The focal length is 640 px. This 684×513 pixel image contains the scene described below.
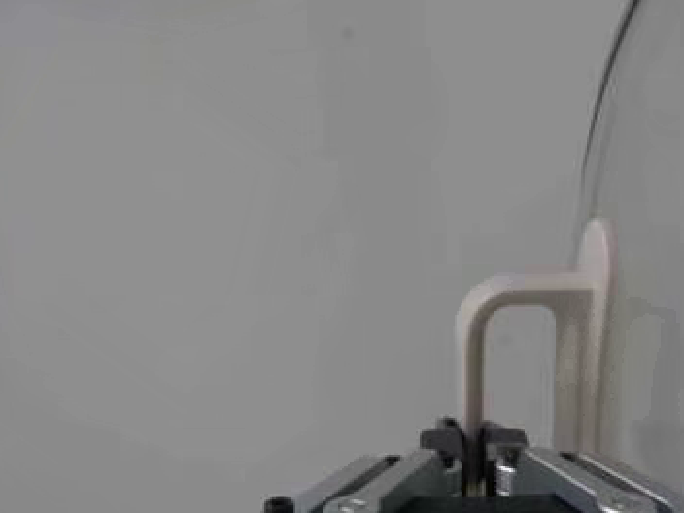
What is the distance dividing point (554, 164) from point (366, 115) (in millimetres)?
149

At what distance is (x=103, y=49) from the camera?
1.761 ft

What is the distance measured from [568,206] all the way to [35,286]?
0.44 m

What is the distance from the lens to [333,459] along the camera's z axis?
52.6cm

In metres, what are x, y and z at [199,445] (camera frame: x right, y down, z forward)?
(-0.117, 0.158, 0.547)

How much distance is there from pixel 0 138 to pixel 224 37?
0.662ft

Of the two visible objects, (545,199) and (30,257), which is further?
(30,257)

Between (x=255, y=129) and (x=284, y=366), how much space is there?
189mm

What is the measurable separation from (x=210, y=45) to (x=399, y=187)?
0.596 ft

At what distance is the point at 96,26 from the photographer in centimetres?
53.7

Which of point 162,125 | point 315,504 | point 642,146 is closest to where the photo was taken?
point 315,504

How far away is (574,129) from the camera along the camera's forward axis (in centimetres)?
46.8

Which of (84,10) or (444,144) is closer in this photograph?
(444,144)

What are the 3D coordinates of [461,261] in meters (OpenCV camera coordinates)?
(0.094, 0.004, 0.492)

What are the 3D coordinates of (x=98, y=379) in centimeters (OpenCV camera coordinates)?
(-20.0, 10.3, 56.1)

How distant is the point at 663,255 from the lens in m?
0.47

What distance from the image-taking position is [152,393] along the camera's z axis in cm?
55.2

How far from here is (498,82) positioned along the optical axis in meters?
0.48

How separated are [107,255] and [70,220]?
41 mm

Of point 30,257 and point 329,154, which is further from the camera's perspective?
point 30,257

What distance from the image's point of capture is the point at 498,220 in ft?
1.59

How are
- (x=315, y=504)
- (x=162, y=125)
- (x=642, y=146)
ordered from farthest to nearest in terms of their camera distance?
(x=162, y=125)
(x=642, y=146)
(x=315, y=504)

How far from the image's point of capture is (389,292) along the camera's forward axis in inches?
19.89
